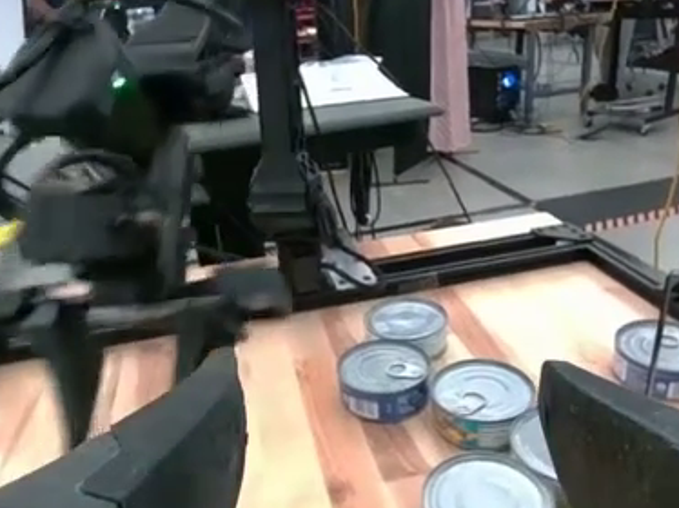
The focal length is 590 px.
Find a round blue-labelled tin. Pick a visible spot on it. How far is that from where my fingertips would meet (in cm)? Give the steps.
Where the fingertips would meet: at (401, 380), depth ≈ 10.9 cm
Round blue-labelled tin: at (382, 369), depth ≈ 53.5 cm
Ahead = object depth − fingertip depth = 53.5 − 10.9 = 42.6 cm
Right of the fingertips ≈ 2.4 cm
Down from the fingertips ≈ 6.2 cm
Straight-line distance = √(ahead² + right² + down²) = √(42.6² + 2.4² + 6.2²) = 43.1 cm
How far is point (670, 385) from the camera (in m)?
0.504
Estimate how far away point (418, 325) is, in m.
0.595
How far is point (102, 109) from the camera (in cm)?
30.6
